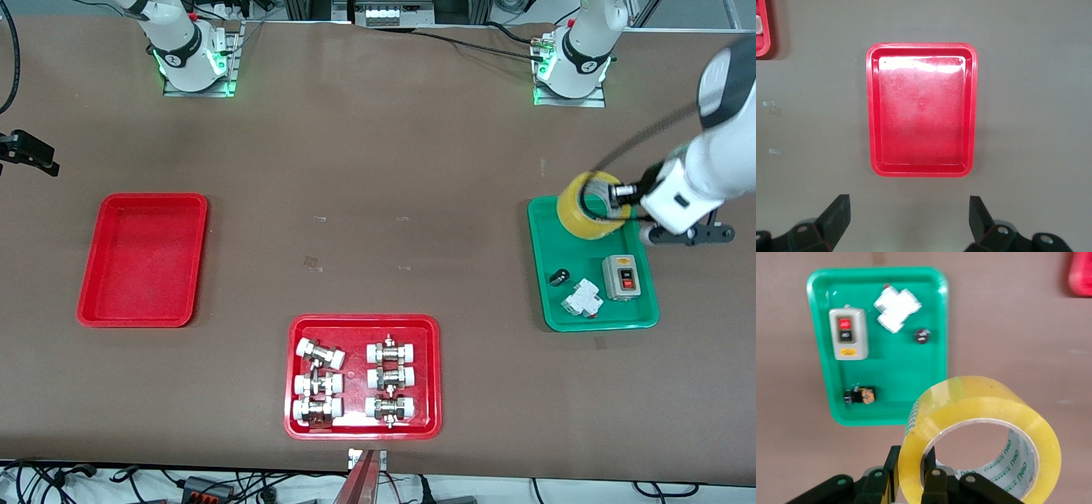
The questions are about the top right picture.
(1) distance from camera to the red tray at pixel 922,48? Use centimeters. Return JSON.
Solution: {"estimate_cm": 47.8}
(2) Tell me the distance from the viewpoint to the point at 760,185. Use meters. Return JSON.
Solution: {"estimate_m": 0.573}
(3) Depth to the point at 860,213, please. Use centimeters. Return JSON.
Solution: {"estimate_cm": 58.5}
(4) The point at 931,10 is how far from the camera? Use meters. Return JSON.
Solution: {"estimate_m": 0.483}
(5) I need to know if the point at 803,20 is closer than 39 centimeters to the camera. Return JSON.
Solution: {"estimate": false}
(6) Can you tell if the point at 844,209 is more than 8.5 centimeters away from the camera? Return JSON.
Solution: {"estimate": true}
